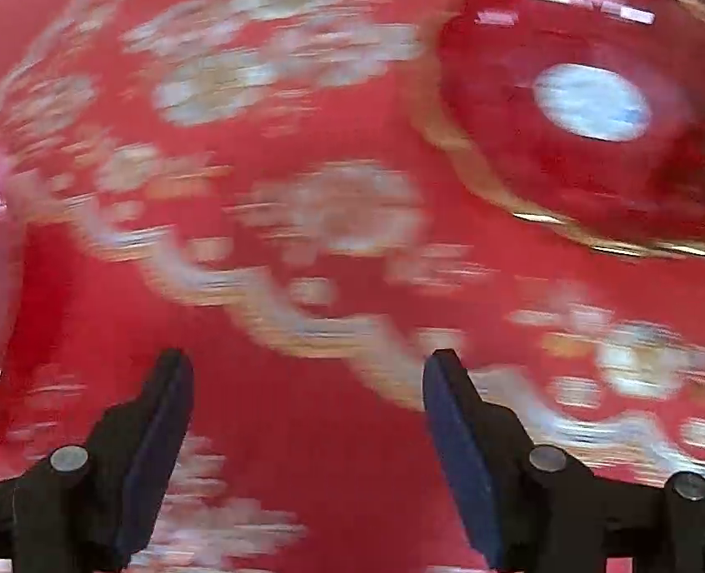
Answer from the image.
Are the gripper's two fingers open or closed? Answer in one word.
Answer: Open
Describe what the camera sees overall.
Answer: Two dark gripper fingers reach in from the bottom over a red cloth with a pale floral pattern and a wavy gold-and-white band. A shiny red dish with a gold rim sits at the top right, and part of a pinkish-red object shows at the left edge. The picture is blurred, as if the camera were moving.
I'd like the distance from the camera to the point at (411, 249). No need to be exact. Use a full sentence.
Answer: The distance between the lens and the point at (411, 249) is 19 cm.
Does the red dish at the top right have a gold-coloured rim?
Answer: Yes, its edge is gold-coloured.
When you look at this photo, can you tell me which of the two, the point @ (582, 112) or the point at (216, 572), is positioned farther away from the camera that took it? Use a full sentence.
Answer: Seen from the camera, of the point @ (582, 112) and the point at (216, 572) the further one is the point @ (582, 112).
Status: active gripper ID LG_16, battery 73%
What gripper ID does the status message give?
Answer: LG_16
